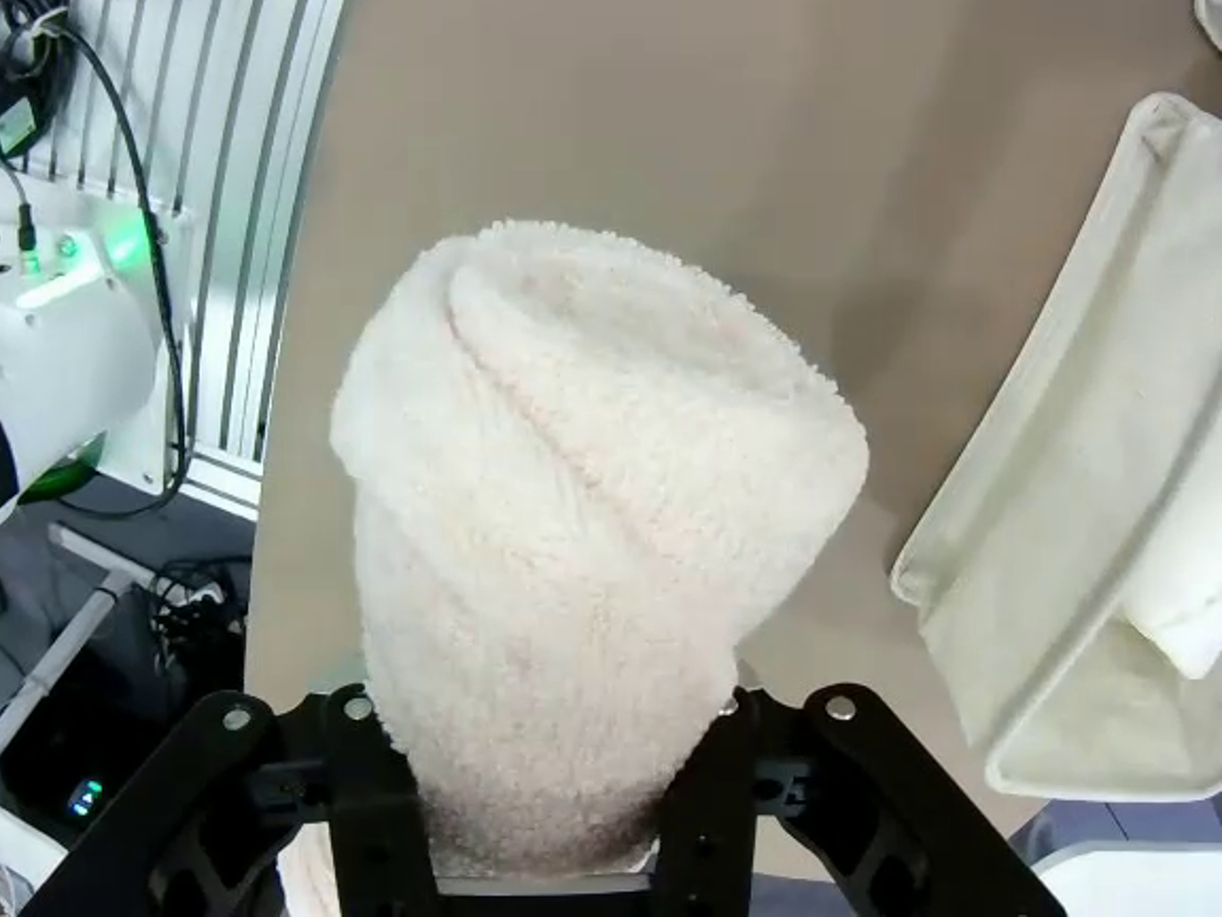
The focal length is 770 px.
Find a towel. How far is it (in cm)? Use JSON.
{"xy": [601, 465], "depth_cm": 8.8}
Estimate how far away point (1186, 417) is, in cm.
18.9
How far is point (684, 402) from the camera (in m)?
0.087
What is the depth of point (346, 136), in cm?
29.1
